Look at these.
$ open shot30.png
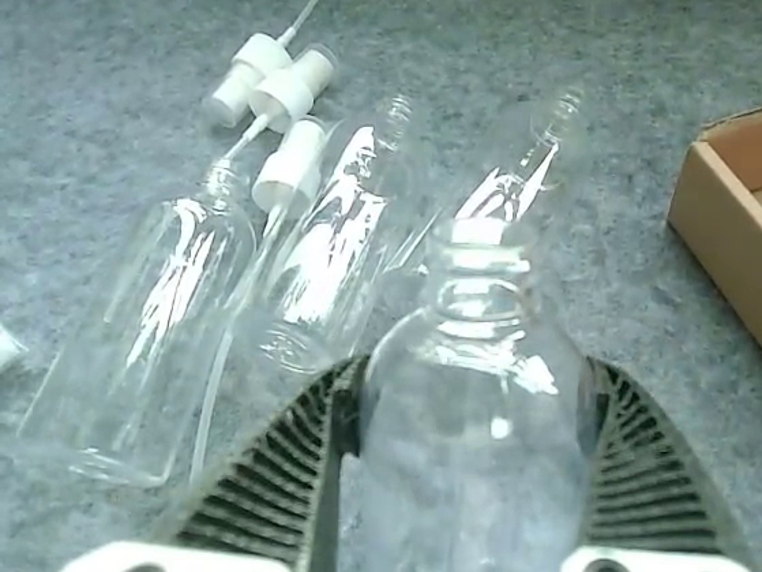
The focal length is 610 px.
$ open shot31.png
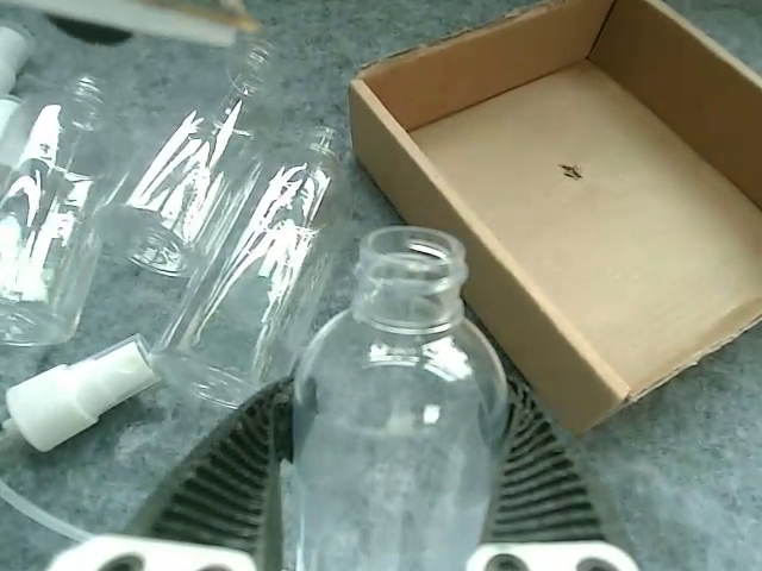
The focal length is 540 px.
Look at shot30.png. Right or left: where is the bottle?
left
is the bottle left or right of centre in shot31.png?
left
